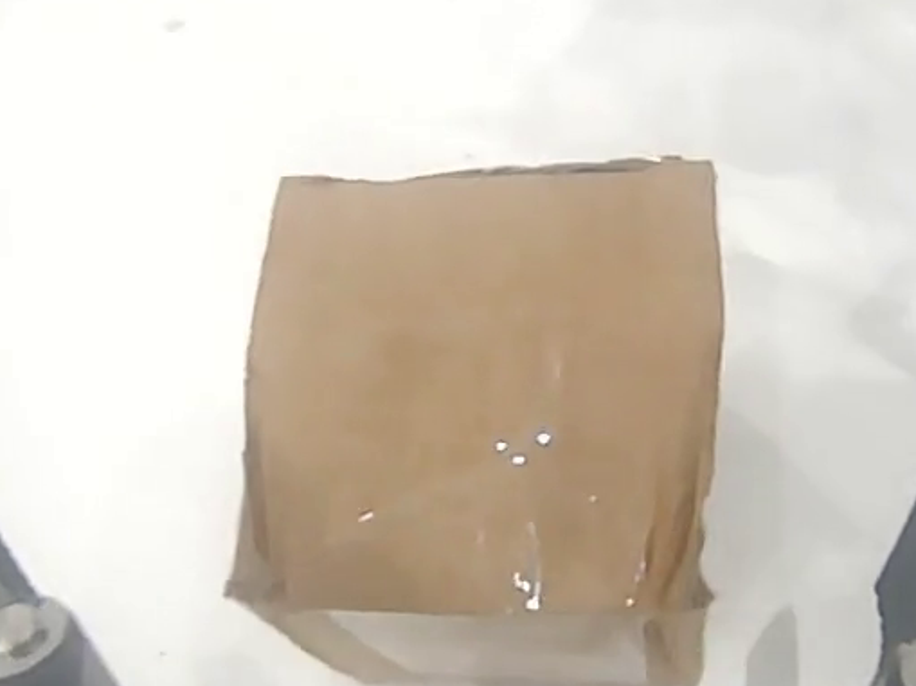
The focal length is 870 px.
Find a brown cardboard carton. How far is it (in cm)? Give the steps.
Location: (479, 389)
Edges: (247, 412), (712, 435)
Size in the image = √((712 - 247)² + (435 - 412)²) = 466 px
True size ≈ 7.1 cm
Depth = focal length × true size / size in the image = 870 × 7.1 / 466 = 13.3 cm
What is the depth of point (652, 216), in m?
0.14
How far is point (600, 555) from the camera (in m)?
0.12
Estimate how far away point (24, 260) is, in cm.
28.1
